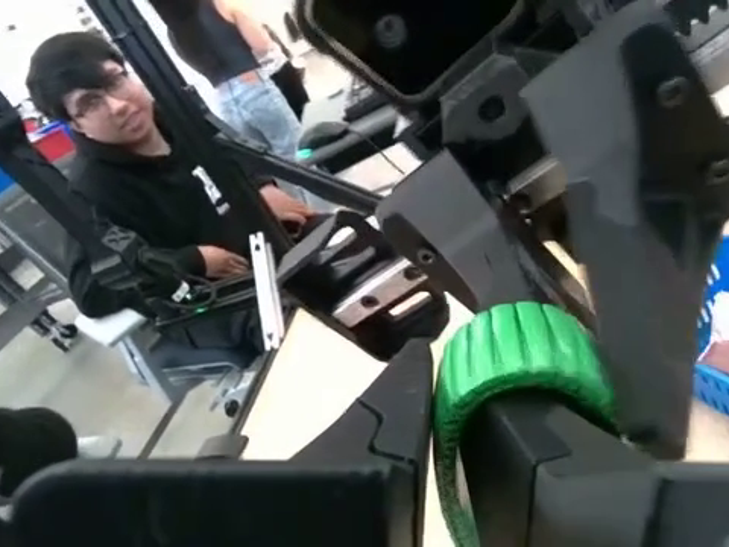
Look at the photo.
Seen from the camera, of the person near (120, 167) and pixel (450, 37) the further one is the person near (120, 167).
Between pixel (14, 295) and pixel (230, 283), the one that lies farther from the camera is pixel (14, 295).
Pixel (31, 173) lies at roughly 0.65m from the camera.
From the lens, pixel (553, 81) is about 0.10m away.
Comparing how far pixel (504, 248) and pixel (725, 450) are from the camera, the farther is pixel (725, 450).
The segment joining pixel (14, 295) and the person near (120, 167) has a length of 2.72m.
